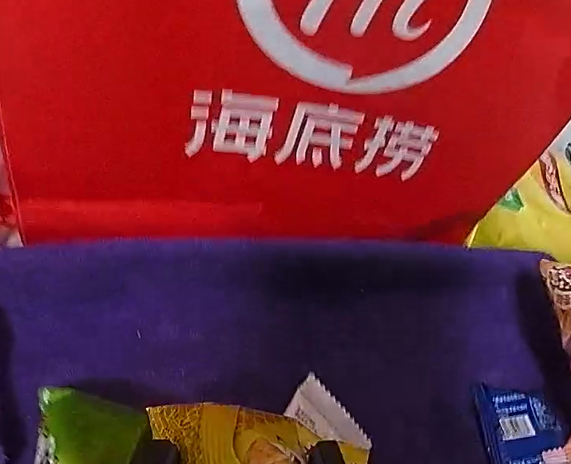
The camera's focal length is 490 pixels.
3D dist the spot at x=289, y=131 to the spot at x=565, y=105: 12.0 cm
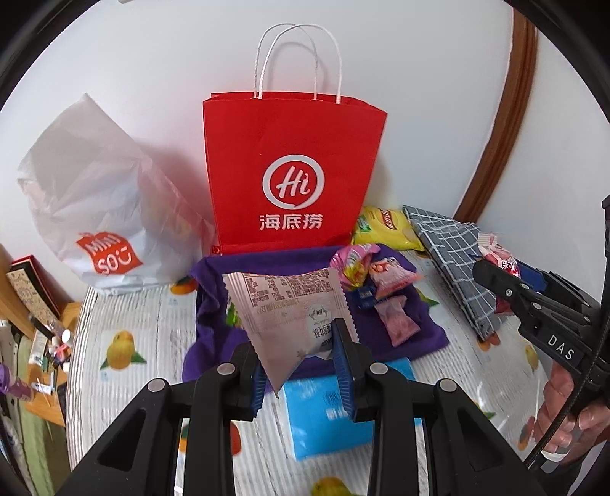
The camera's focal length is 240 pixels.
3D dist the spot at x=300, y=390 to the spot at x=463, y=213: 69.0 cm
